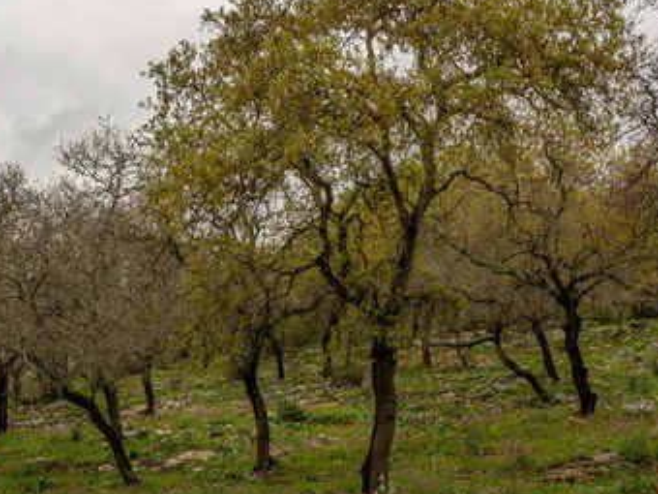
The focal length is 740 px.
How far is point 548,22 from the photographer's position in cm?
1678

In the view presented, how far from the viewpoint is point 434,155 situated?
18.2 metres

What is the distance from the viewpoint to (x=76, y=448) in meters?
27.2

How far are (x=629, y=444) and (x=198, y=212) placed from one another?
11718mm

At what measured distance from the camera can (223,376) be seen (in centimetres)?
4879

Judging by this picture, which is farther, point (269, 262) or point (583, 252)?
point (583, 252)

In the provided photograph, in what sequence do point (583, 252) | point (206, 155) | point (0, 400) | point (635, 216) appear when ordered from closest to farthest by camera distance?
1. point (206, 155)
2. point (635, 216)
3. point (583, 252)
4. point (0, 400)

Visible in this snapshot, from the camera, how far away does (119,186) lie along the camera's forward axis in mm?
30412

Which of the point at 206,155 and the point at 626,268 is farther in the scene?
the point at 626,268

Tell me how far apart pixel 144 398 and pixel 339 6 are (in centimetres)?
3068

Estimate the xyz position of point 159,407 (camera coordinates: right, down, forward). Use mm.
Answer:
(-8871, 8413, 37477)

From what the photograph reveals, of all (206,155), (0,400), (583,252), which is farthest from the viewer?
(0,400)

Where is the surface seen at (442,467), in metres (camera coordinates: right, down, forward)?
(3.01, 5.92, 19.84)

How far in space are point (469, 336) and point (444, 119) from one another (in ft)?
127

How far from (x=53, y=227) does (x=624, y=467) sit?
54.3 feet

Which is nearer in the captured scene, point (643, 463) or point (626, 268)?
point (643, 463)

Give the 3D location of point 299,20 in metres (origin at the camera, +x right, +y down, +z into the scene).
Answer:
(-0.74, -5.25, 17.61)

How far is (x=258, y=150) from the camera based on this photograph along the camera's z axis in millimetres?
16294

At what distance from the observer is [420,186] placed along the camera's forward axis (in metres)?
18.8

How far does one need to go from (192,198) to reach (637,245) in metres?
14.0

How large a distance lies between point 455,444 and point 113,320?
36.2 ft

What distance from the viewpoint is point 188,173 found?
53.3ft

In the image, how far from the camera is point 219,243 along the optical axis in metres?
18.3
